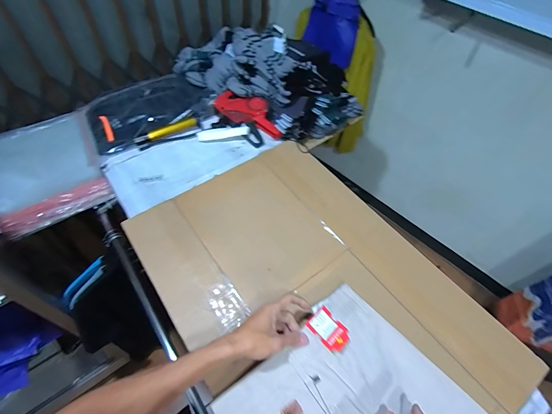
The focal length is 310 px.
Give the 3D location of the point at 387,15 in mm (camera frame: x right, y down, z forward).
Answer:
(545, -940, 1513)

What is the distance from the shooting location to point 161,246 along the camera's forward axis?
68.1cm

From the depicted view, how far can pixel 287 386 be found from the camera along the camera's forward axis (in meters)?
0.507

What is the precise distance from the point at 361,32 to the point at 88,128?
45.70 inches

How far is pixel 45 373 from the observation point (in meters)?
1.171

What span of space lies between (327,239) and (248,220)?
0.618 feet

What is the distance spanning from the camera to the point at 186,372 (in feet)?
1.481

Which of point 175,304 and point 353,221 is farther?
point 353,221

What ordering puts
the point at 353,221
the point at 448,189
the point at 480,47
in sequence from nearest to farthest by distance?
the point at 353,221
the point at 480,47
the point at 448,189

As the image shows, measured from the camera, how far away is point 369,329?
575 millimetres

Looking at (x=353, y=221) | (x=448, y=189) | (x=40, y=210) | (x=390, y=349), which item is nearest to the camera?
(x=390, y=349)

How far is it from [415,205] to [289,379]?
1621 millimetres

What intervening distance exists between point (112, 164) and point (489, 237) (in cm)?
176.7

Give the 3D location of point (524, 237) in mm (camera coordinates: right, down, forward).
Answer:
(1195, 145, 1483)

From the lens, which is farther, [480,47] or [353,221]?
[480,47]

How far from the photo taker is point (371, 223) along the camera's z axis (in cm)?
70.2

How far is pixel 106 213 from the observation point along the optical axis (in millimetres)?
911

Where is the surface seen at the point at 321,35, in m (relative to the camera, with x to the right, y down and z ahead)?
(0.208, -0.784, 1.411)

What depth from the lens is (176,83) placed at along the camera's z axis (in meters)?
1.053

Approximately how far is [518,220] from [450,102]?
2.152ft

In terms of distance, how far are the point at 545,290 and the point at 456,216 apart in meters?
0.565

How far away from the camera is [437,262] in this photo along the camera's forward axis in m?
1.904

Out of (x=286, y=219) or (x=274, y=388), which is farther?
(x=286, y=219)
